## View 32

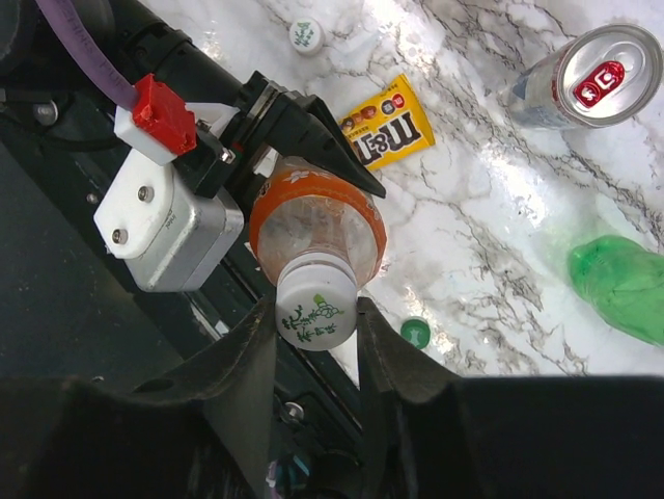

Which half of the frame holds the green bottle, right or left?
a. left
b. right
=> b
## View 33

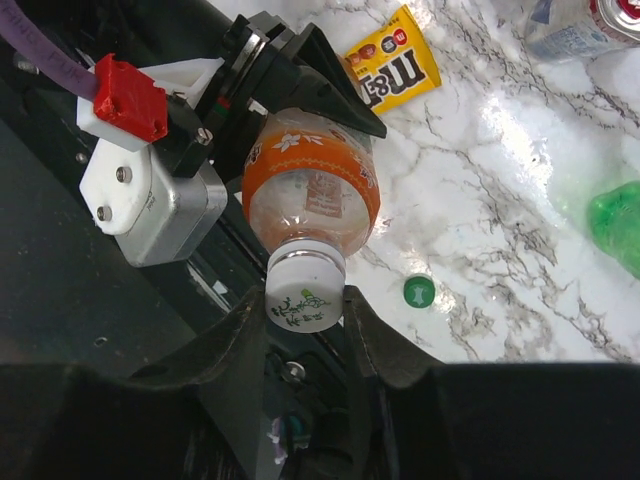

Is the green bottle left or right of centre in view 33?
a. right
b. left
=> a
